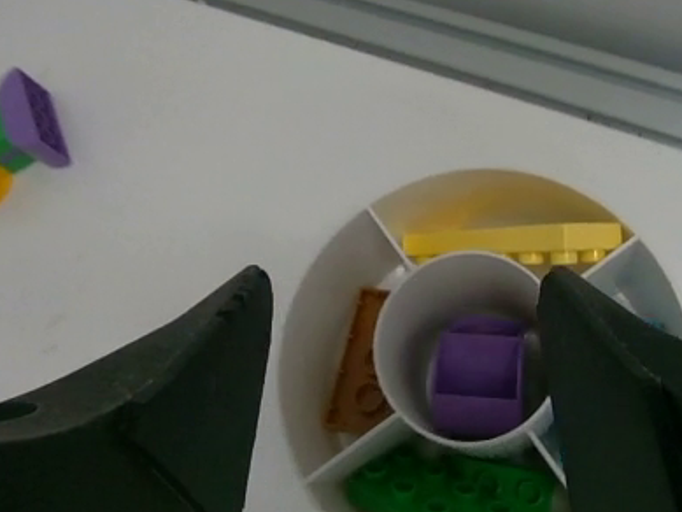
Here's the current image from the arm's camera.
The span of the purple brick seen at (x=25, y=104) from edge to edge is three centimetres.
